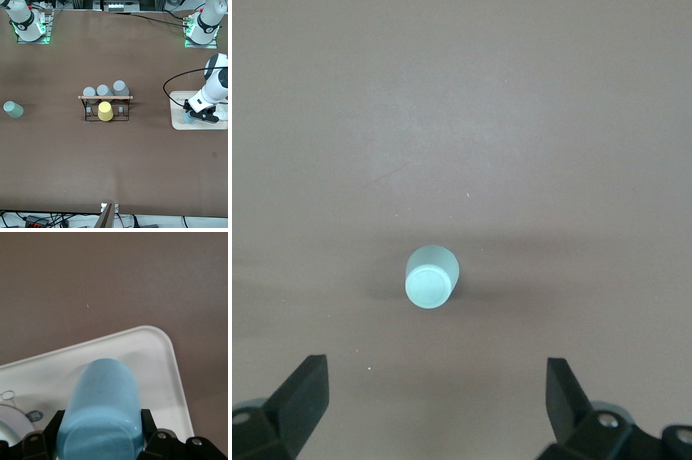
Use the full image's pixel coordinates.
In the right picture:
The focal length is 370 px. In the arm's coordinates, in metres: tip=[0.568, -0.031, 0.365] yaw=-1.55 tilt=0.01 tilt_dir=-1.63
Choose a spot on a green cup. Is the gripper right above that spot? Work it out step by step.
Green cup: at (431, 278)
Where the gripper would land: (453, 242)
Gap right in the image ≈ -0.026 m
Gap up in the image ≈ -0.030 m
Image right, in the arm's axes = (cos(yaw), sin(yaw)) = (cos(-1.55), sin(-1.55)) = (0.021, -1.000)
Image up, in the arm's axes = (-sin(yaw), cos(yaw)) = (1.000, 0.021)
Move = gap right * image right + gap up * image up = -0.026 * (0.021, -1.000) + (-0.030) * (1.000, 0.021) = (-0.031, 0.025) m
Goal = tip + move = (0.568, -0.031) + (-0.031, 0.025) = (0.537, -0.006) m
Distance to move = sqrt((-0.031)^2 + 0.025^2) = 0.040 m
Lined up (within 0.02 m)? 0.040 >= 0.02, so no
